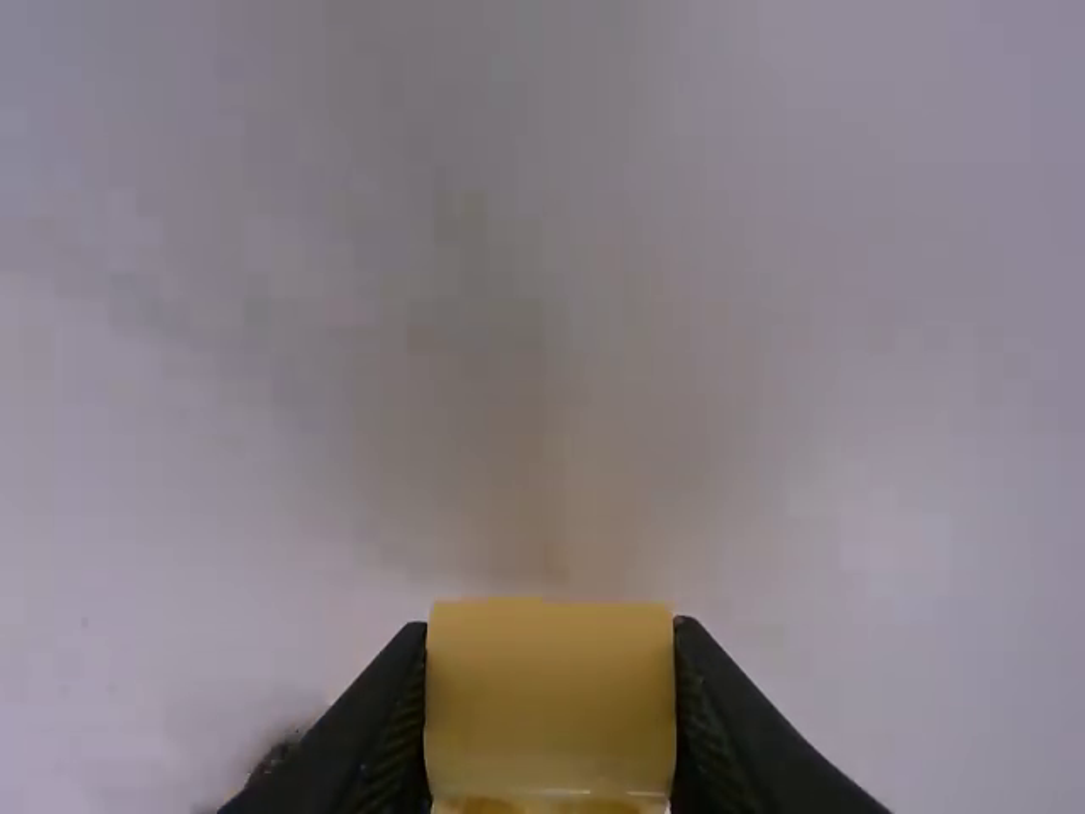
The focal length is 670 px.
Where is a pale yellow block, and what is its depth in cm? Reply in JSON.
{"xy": [548, 694], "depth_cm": 8.2}
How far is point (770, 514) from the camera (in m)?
0.122
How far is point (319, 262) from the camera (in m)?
0.099
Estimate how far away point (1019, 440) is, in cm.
11.3
